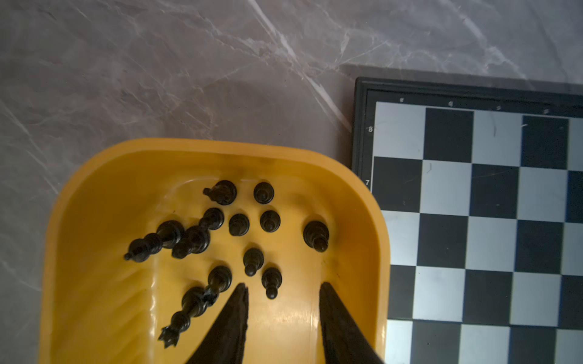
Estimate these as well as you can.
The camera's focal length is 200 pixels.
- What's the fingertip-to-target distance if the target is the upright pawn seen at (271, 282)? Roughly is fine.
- Measured from the fingertips, the upright pawn seen at (271, 282) is 60 millimeters away.
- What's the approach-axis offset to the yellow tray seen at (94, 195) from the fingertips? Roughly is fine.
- The yellow tray seen at (94, 195) lies ahead of the gripper tips, along the gripper axis, by 30 millimeters.
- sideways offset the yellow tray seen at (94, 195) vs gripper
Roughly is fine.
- With respect to the gripper tips, the lateral displacement of the yellow tray seen at (94, 195) is 97 millimeters left.
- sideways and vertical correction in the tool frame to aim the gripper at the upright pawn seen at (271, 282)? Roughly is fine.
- To center the upright pawn seen at (271, 282) on the tool axis, the gripper moves 9 millimeters left and 43 millimeters down.
